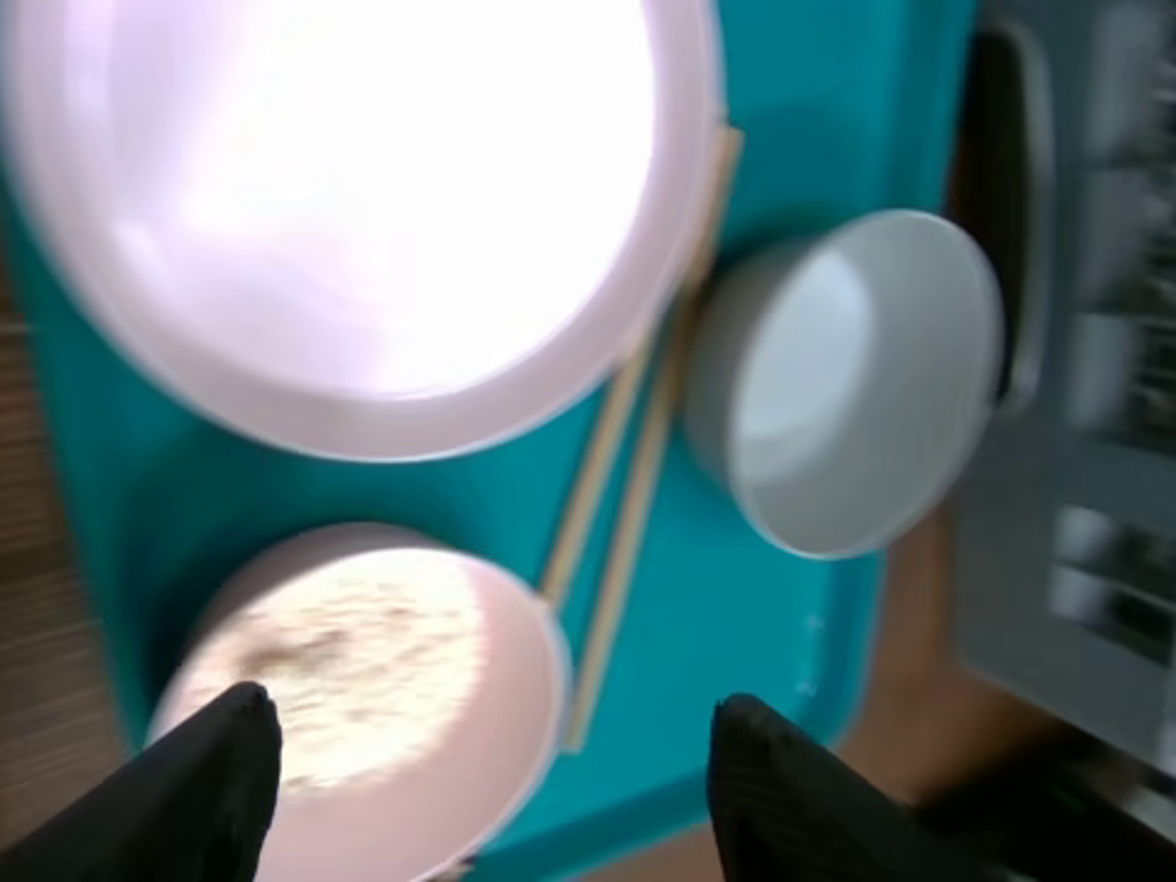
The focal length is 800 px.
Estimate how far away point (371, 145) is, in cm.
21.7
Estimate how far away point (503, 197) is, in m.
0.237
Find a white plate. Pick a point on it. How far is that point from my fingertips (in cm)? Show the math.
Where the fingertips would meet: pixel (489, 725), depth ≈ 9.5 cm
White plate: pixel (366, 194), depth ≈ 22.1 cm
Forward = object depth - fingertip depth = 22.1 - 9.5 = 12.6 cm
Right of the fingertips ≈ -3.5 cm
Down from the fingertips ≈ -10.3 cm
Distance = √(forward² + right² + down²) = √(12.6² + (-3.5)² + (-10.3)²) = 16.6 cm
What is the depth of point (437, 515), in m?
0.266
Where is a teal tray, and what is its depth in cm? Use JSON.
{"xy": [748, 616], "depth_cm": 34.6}
